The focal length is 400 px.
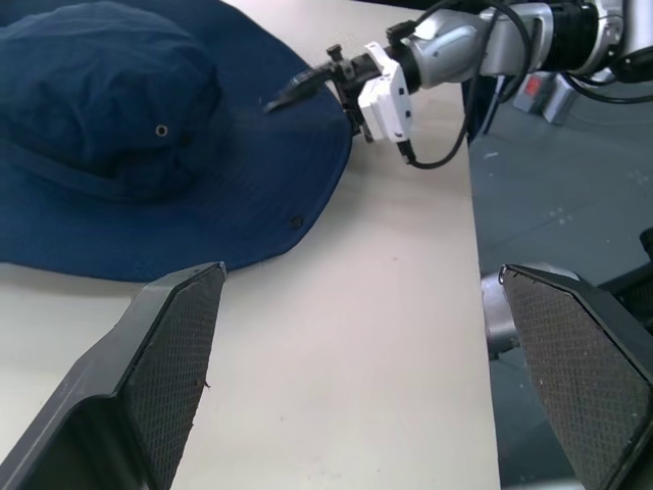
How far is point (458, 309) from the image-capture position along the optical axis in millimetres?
308

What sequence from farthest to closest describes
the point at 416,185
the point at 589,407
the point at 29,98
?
the point at 416,185, the point at 29,98, the point at 589,407

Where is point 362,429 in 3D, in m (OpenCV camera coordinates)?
(0.024, 0.116, 0.252)

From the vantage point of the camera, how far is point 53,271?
284 millimetres

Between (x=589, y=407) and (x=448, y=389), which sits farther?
(x=448, y=389)

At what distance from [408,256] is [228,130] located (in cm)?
20.9

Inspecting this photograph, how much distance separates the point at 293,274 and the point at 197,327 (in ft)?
0.753

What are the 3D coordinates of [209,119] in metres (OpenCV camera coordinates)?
(-0.096, -0.105, 0.335)

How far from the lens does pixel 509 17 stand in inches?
13.27

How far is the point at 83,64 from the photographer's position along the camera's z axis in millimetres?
269

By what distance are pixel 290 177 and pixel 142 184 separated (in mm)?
123

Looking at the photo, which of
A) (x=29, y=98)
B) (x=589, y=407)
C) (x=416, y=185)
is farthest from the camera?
(x=416, y=185)

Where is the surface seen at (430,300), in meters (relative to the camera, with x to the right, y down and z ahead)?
(0.082, 0.043, 0.312)

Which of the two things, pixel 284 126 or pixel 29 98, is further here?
pixel 284 126

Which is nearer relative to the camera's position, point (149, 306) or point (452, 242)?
point (149, 306)

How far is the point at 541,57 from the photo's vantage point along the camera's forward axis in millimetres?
355

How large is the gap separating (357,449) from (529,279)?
0.195 meters

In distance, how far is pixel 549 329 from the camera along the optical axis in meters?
0.082

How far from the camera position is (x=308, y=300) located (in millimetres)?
303

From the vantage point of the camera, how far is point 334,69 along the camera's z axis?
35.0 cm

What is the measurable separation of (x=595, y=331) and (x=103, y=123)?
0.300 metres

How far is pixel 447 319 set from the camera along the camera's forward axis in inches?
11.93
